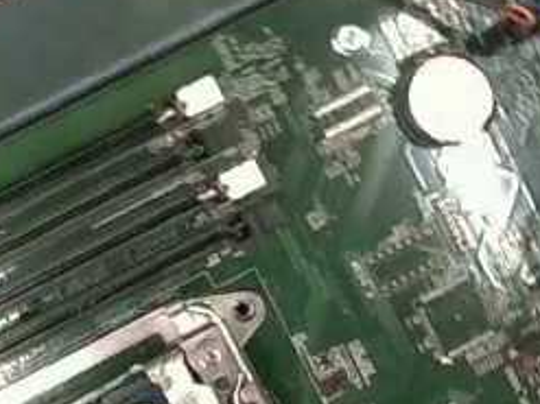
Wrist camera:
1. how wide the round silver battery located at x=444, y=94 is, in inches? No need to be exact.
~1 inch.
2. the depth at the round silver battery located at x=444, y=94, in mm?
~206 millimetres.
